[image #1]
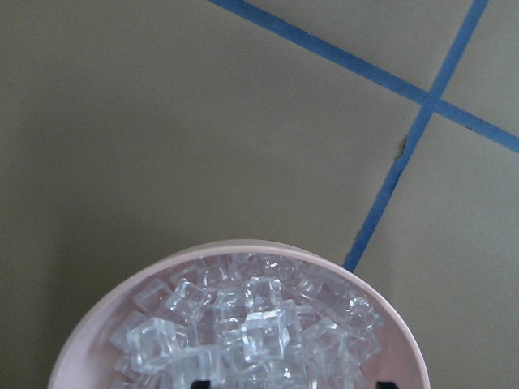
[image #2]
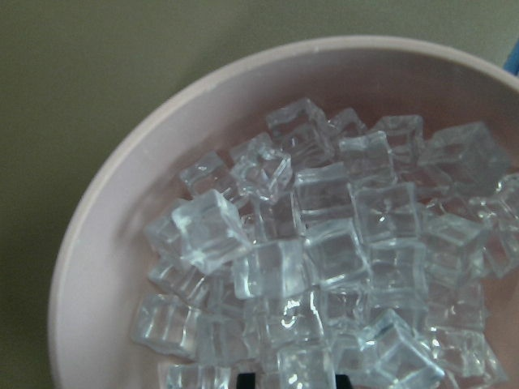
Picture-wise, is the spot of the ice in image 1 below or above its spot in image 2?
Below
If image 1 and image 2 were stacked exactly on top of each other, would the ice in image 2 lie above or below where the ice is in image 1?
Above
